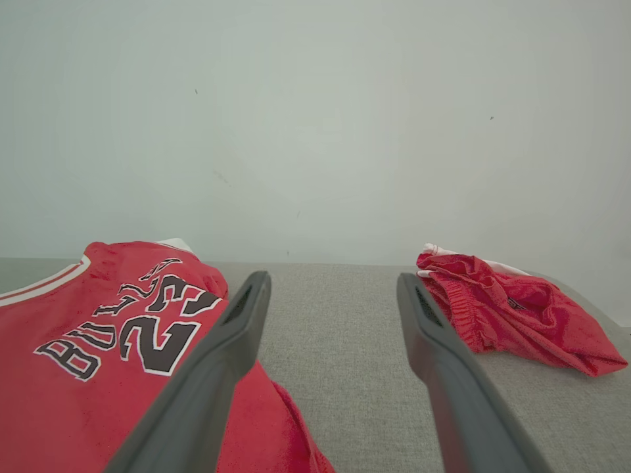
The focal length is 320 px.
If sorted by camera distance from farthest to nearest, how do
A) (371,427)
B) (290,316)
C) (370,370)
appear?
(290,316), (370,370), (371,427)

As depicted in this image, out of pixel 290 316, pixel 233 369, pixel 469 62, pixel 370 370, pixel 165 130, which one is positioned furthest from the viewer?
pixel 165 130

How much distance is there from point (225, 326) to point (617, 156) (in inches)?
31.36

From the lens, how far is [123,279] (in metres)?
0.361

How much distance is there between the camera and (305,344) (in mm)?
291

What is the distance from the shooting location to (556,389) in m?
0.241

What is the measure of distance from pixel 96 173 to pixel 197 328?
614mm

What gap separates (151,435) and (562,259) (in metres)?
0.833

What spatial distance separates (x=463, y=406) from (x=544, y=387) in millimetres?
254

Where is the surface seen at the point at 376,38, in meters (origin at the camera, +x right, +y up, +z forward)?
(0.105, 0.346, 0.554)

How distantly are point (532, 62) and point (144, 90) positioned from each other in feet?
2.344

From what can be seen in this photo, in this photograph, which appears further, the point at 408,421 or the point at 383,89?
the point at 383,89

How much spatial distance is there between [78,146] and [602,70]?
1014 millimetres

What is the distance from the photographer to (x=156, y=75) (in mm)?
618

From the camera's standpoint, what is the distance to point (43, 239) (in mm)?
777

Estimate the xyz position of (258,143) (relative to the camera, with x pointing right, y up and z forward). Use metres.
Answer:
(-0.112, 0.182, 0.644)

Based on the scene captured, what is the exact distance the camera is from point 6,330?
0.924 feet

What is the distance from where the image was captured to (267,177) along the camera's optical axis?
667mm

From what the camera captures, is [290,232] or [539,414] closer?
[539,414]

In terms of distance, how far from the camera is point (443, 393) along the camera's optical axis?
0.222 ft

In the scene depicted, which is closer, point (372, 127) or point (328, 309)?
point (328, 309)

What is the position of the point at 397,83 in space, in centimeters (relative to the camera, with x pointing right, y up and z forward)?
(14.9, 27.7, 57.6)

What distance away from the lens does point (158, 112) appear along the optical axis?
0.642 m
